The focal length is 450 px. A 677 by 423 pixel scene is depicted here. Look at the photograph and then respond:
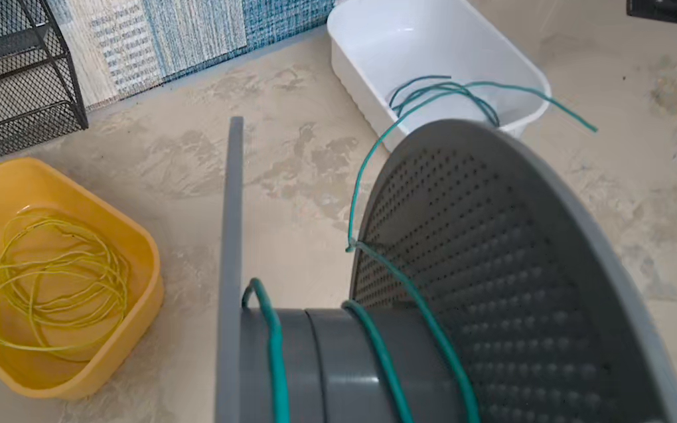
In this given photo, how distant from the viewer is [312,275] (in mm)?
452

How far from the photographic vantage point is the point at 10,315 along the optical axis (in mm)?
382

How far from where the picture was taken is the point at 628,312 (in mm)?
83

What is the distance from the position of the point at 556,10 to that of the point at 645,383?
0.71 m

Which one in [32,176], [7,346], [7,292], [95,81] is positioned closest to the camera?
[7,346]

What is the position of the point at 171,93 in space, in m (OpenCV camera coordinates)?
(-0.226, -0.150, 0.571)

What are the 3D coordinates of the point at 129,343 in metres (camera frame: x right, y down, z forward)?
(-0.187, 0.111, 0.365)

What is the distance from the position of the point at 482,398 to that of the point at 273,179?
415 millimetres

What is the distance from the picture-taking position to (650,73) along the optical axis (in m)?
0.64

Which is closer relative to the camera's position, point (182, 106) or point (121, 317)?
point (121, 317)

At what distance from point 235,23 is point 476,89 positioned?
323 millimetres

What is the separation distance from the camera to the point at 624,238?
1.666 ft

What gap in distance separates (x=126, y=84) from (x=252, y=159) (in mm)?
225

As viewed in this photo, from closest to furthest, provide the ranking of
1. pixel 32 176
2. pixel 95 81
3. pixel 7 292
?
pixel 7 292, pixel 32 176, pixel 95 81

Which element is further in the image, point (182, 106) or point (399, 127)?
point (182, 106)

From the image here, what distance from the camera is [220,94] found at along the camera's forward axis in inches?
22.68

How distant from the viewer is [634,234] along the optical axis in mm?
511

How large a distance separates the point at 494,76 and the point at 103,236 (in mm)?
473

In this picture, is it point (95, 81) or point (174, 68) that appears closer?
point (95, 81)

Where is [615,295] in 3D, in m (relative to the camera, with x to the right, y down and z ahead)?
(0.043, 0.013, 0.085)

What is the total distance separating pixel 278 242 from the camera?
1.533 ft

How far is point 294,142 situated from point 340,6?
170mm

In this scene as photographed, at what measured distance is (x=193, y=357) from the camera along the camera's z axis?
395mm
